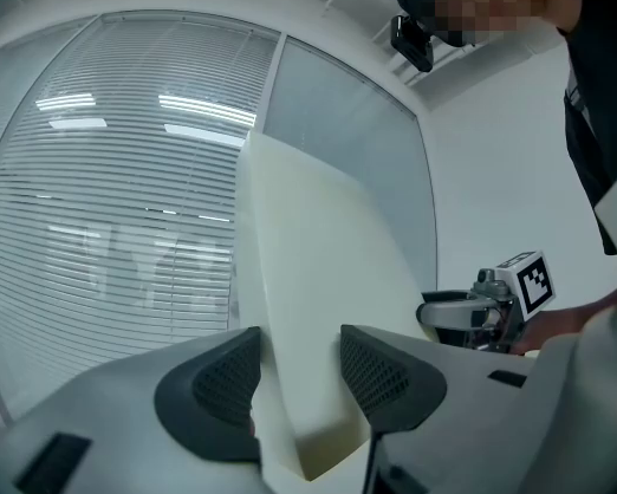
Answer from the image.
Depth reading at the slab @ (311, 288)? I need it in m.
0.112

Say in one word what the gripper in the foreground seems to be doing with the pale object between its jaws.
Holding

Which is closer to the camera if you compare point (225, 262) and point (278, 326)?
point (278, 326)

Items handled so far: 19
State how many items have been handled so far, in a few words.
19 items

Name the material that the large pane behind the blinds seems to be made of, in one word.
Glass

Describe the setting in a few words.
Indoor room with white walls

